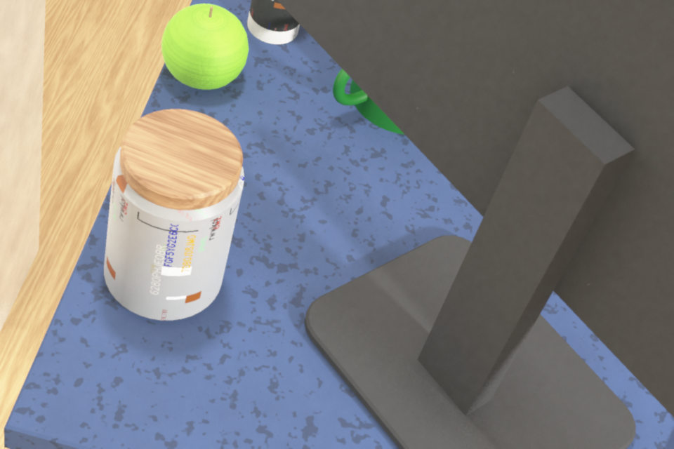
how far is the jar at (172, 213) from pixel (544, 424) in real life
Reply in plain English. Approximately 31.1 centimeters.
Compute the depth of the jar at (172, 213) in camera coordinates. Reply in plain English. Looks like 78.0 centimeters.
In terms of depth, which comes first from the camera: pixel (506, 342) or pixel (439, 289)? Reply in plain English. Pixel (506, 342), I think.
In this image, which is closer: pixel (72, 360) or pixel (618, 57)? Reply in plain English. The nearer one is pixel (618, 57).
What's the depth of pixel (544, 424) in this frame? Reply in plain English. Close to 87.1 centimeters.
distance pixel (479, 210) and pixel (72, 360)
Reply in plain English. Around 29.8 centimeters.
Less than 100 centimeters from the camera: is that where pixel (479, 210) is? Yes.
